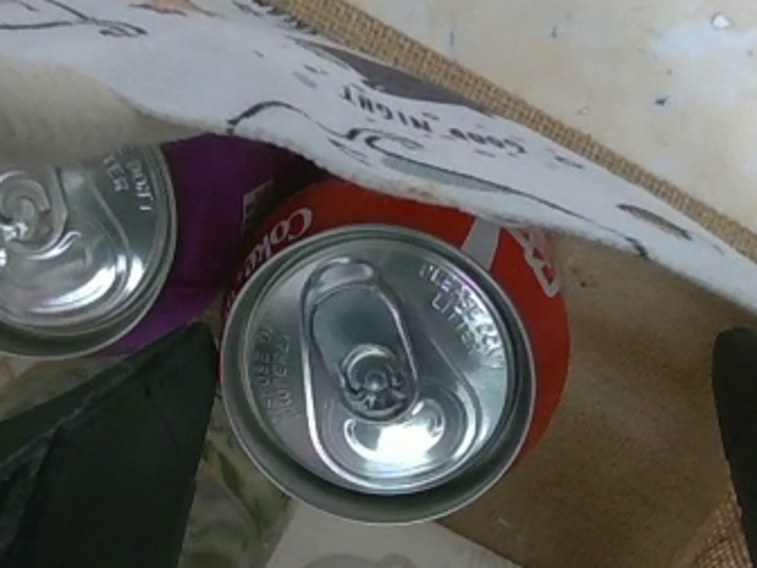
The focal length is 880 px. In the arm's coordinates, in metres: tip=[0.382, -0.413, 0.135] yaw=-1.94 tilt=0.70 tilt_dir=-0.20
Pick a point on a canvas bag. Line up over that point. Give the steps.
Canvas bag: at (620, 512)
Going straight down, the gripper lands at: (465, 351)
Gap right in the picture: about 0.031 m
Gap up in the picture: about -0.088 m
Picture right, in the arm's axes = (cos(yaw), sin(yaw)) = (cos(-1.94), sin(-1.94)) = (-0.361, -0.933)
Picture up, in the arm's axes = (-sin(yaw), cos(yaw)) = (0.933, -0.361)
Move = gap right * picture right + gap up * picture up = 0.031 * (-0.361, -0.933) + (-0.088) * (0.933, -0.361) = (-0.093, 0.003) m
Target = tip + move = (0.382, -0.413) + (-0.093, 0.003) = (0.289, -0.410) m
Length of the move = sqrt((-0.093)^2 + 0.003^2) = 0.093 m
Lined up to begin with (within 0.02 m)? 0.093 >= 0.02, so no
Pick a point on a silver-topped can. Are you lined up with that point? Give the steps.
Silver-topped can: at (375, 348)
Going straight down, the gripper lands at: (465, 351)
Gap right in the picture: about -0.014 m
Gap up in the picture: about 0.002 m
Picture right, in the arm's axes = (cos(yaw), sin(yaw)) = (cos(-1.94), sin(-1.94)) = (-0.361, -0.933)
Picture up, in the arm's axes = (-sin(yaw), cos(yaw)) = (0.933, -0.361)
Move = gap right * picture right + gap up * picture up = -0.014 * (-0.361, -0.933) + 0.002 * (0.933, -0.361) = (0.007, 0.012) m
Target = tip + move = (0.382, -0.413) + (0.007, 0.012) = (0.389, -0.401) m
Length of the move = sqrt(0.007^2 + 0.012^2) = 0.014 m
Lined up (within 0.02 m)? 0.014 < 0.02, so yes
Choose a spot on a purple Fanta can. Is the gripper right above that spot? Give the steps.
Purple Fanta can: at (226, 179)
Going straight down, the gripper lands at: (465, 351)
Gap right in the picture: about -0.043 m
Gap up in the picture: about 0.028 m
Picture right, in the arm's axes = (cos(yaw), sin(yaw)) = (cos(-1.94), sin(-1.94)) = (-0.361, -0.933)
Picture up, in the arm's axes = (-sin(yaw), cos(yaw)) = (0.933, -0.361)
Move = gap right * picture right + gap up * picture up = -0.043 * (-0.361, -0.933) + 0.028 * (0.933, -0.361) = (0.042, 0.030) m
Target = tip + move = (0.382, -0.413) + (0.042, 0.030) = (0.424, -0.383) m
Length of the move = sqrt(0.042^2 + 0.030^2) = 0.052 m
Lined up (within 0.02 m)? 0.052 >= 0.02, so no
